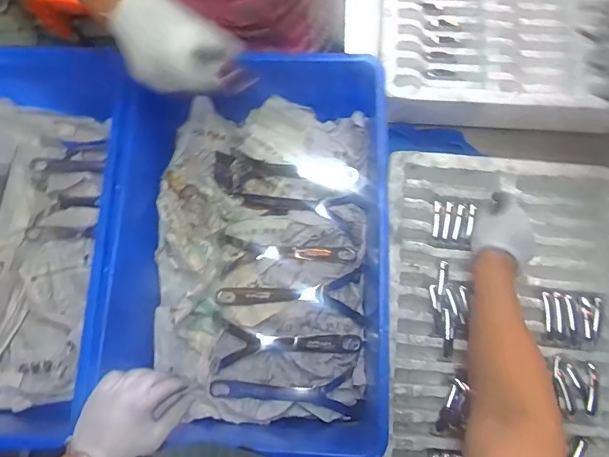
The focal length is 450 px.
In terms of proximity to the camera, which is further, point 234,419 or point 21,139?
point 21,139

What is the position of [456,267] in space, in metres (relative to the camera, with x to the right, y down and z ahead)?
(0.245, 0.063, 0.718)

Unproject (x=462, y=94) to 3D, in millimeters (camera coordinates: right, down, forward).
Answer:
(261, -222, 740)

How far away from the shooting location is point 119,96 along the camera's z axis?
61.9 centimetres

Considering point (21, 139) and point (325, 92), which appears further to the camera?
point (21, 139)

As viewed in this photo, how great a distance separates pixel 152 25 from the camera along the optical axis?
450mm

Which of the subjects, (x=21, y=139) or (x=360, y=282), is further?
(x=21, y=139)

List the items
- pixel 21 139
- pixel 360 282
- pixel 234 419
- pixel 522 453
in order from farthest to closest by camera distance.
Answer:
pixel 21 139 > pixel 360 282 > pixel 234 419 > pixel 522 453

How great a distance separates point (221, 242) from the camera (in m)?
0.719

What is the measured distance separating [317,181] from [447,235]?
22.2cm

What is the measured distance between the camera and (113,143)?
2.008 ft

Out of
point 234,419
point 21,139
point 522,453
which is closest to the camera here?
point 522,453

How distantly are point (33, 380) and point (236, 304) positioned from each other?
0.995ft

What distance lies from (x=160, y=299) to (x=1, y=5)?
137.7 cm

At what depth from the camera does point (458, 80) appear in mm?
769

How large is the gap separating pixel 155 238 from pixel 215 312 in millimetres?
142

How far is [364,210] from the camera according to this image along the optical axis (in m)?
0.704

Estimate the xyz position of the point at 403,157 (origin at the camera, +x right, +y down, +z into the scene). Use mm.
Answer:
(155, -110, 697)

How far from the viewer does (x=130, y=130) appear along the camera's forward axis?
60.7 centimetres

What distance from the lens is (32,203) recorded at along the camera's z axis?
78.3 centimetres

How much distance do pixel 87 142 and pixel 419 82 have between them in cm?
57.5

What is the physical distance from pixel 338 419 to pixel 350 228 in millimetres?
283

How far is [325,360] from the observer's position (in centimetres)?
64.7
